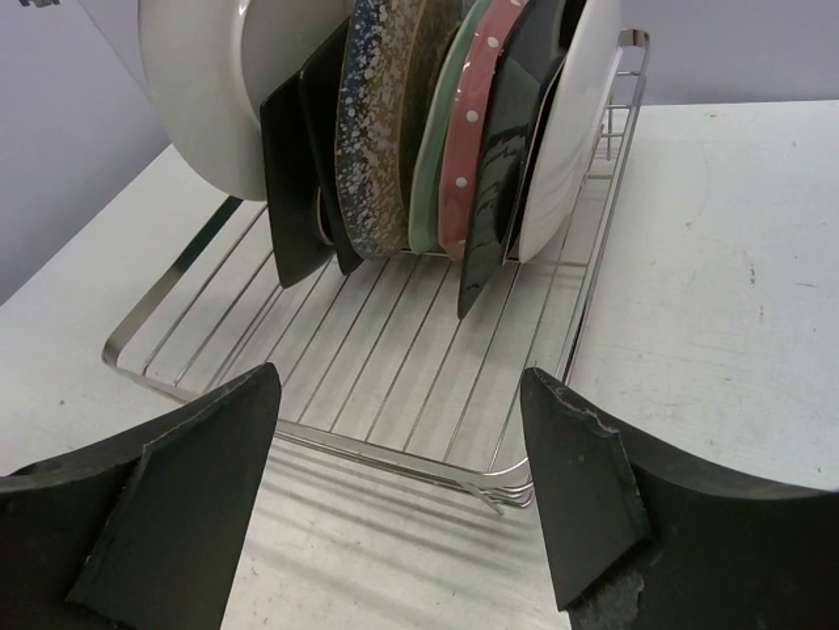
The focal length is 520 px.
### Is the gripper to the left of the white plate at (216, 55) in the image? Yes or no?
No.

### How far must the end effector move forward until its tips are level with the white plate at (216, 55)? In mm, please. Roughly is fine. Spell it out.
Two hundred twenty-one millimetres.

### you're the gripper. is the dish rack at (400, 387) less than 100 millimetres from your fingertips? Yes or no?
No.

